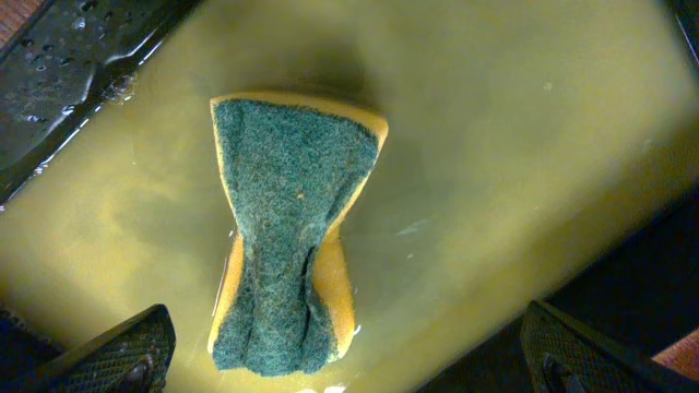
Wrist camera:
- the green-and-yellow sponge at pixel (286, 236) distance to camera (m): 0.111
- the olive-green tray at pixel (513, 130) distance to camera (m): 0.133
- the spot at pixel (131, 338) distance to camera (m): 0.077
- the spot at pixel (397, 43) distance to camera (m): 0.121
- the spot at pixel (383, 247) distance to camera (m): 0.144
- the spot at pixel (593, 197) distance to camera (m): 0.144
